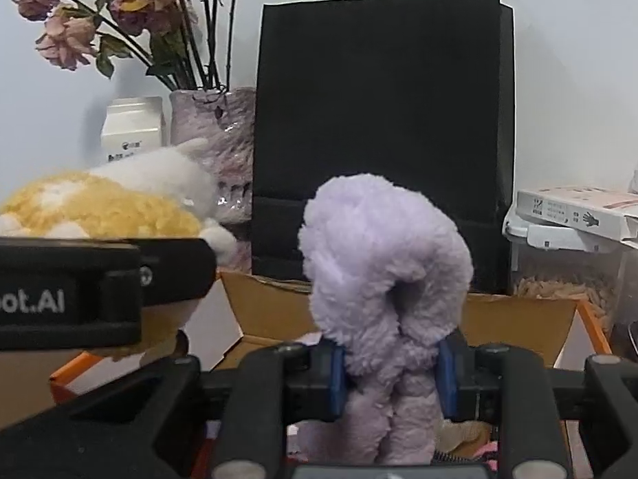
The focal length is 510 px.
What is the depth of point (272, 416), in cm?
7.1
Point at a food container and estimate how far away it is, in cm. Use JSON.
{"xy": [565, 272], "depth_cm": 42.9}
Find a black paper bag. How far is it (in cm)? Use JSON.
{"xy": [384, 135], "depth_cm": 45.9}
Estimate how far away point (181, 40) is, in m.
0.49
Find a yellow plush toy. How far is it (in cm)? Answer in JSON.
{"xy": [95, 210], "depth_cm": 14.3}
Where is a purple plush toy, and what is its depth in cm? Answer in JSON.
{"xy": [384, 279], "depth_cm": 10.6}
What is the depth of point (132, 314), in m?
0.09
